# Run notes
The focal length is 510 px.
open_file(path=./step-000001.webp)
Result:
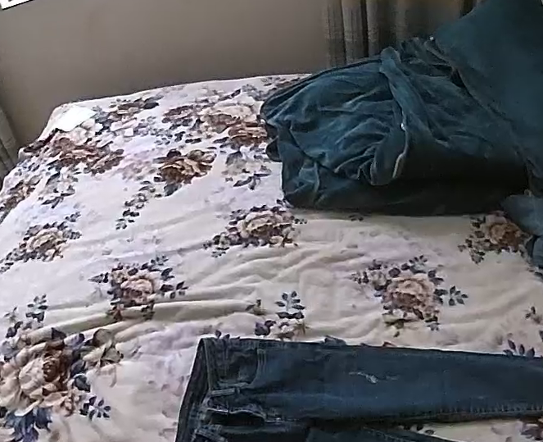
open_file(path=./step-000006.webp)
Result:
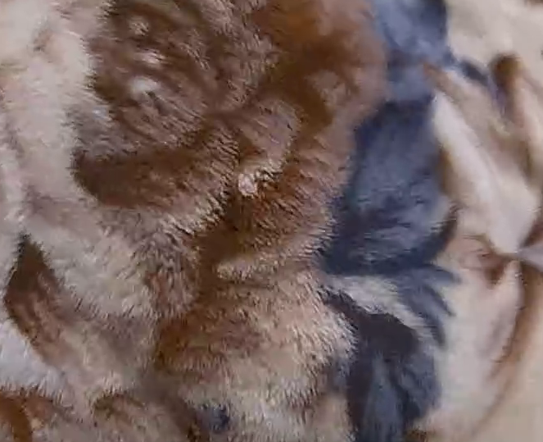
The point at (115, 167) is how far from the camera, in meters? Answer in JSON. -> {"answer_m": 0.10}
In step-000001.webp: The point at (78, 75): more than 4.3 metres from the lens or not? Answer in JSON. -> {"answer": false}
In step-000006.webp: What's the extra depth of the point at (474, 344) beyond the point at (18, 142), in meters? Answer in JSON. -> {"answer_m": 0.04}
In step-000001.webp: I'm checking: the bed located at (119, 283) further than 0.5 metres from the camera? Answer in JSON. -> {"answer": true}
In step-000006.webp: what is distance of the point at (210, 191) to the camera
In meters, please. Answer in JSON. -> {"answer_m": 0.10}
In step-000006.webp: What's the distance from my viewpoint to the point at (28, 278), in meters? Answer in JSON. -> {"answer_m": 0.09}
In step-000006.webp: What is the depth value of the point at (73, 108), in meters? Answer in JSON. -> {"answer_m": 0.10}
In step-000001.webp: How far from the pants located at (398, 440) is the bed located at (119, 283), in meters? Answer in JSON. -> {"answer_m": 0.69}
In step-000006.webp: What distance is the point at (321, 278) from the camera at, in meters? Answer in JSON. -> {"answer_m": 0.11}
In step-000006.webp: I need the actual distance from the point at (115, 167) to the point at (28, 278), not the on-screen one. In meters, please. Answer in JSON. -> {"answer_m": 0.03}
